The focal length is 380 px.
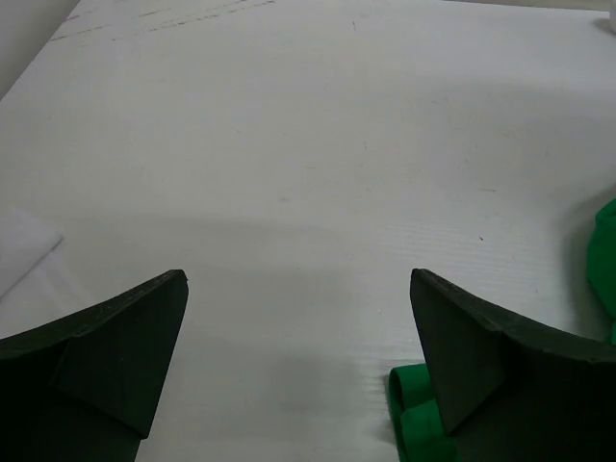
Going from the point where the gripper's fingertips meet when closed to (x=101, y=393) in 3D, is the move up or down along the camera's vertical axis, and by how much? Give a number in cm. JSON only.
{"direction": "down", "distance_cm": 2.2}

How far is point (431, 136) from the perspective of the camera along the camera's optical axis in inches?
11.99

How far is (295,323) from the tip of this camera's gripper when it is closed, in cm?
7.7

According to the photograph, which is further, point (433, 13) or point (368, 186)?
point (433, 13)

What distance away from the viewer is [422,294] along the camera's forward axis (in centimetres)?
13.5

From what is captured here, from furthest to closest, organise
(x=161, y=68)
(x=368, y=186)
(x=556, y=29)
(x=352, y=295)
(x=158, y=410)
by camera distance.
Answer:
(x=556, y=29) → (x=161, y=68) → (x=368, y=186) → (x=352, y=295) → (x=158, y=410)

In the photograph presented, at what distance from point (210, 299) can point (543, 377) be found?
0.623 ft

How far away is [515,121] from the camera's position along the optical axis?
31.7 centimetres

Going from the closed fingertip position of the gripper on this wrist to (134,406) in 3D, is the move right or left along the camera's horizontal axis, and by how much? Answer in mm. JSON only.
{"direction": "left", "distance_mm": 45}

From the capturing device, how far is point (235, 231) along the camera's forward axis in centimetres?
25.2

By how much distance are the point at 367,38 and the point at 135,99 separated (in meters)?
0.231

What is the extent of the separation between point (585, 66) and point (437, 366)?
15.33 inches

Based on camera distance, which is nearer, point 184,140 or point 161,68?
point 184,140

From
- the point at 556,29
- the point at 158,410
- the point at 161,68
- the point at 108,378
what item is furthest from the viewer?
the point at 556,29

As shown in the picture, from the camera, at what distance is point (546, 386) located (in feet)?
0.210

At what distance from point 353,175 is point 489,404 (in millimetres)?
213

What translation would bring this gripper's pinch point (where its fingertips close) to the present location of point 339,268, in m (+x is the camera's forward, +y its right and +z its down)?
(0.089, 0.024, 0.004)

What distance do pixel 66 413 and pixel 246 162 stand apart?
0.228m

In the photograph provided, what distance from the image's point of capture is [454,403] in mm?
106

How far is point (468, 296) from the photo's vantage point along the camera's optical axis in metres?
0.107

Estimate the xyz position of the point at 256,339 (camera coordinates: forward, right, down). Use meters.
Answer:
(0.213, -0.031, 0.058)

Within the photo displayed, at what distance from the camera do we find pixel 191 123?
307 millimetres

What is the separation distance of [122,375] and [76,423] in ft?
0.064

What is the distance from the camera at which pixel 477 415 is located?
0.298 feet

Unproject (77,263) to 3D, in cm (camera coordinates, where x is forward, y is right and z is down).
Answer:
(23.6, -14.7, 1.7)

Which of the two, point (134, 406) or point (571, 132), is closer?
point (134, 406)

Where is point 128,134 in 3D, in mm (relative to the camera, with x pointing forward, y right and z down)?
(299, -146, -82)
